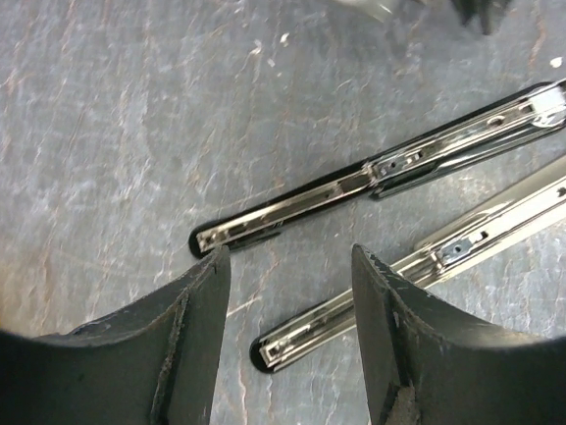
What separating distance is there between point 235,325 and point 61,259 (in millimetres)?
172

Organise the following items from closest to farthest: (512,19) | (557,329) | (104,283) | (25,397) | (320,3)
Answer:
(25,397), (557,329), (512,19), (320,3), (104,283)

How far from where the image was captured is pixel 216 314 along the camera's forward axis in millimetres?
123

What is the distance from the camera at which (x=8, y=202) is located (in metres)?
0.365

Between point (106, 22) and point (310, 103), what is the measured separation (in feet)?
0.705

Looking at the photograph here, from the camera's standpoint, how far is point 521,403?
1.72 inches

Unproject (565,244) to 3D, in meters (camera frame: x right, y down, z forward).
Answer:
(0.191, 0.022, 0.252)

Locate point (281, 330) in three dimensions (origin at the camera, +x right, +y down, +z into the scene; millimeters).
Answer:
(-1, 83, 273)

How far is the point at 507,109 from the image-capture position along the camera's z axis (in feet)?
0.800

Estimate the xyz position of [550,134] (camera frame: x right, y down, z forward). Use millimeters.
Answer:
(186, -54, 259)

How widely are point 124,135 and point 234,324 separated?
0.624 feet

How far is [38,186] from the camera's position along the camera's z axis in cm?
35.9

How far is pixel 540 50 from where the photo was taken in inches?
10.50

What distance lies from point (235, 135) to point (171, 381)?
0.845ft

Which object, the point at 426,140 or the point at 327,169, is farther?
the point at 327,169

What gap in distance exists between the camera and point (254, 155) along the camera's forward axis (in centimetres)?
31.1

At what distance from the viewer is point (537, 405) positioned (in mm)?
41

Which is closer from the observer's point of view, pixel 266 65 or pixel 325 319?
pixel 325 319

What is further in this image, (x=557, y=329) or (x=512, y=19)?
(x=512, y=19)

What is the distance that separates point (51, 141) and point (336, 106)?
0.265 m

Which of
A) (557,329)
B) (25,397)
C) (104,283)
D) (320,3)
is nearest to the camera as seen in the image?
(25,397)

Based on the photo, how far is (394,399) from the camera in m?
0.085

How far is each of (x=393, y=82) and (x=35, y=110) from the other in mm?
329
